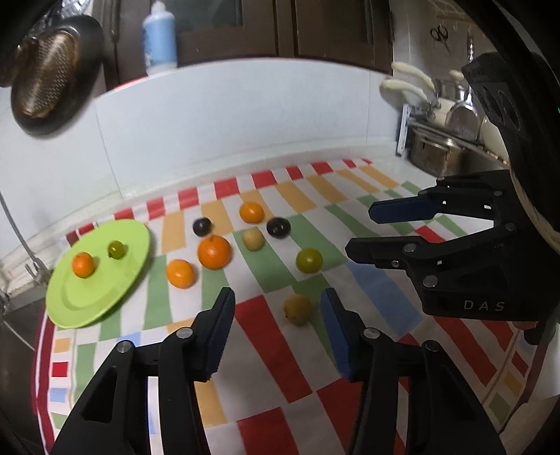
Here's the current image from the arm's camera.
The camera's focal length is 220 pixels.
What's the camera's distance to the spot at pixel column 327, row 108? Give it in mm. 402
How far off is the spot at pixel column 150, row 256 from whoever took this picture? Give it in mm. 265
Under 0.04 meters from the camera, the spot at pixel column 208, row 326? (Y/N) N
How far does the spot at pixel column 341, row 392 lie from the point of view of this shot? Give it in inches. 5.2
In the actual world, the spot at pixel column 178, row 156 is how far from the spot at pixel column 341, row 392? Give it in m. 0.410
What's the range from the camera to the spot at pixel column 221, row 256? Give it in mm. 233
